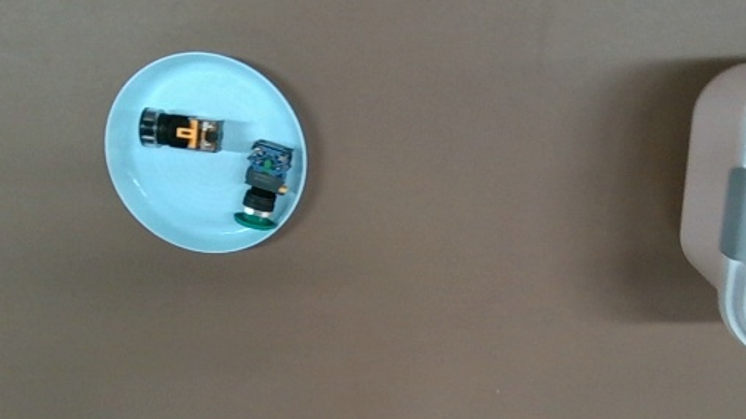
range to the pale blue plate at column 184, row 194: 22 in.
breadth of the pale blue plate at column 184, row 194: 7 in.
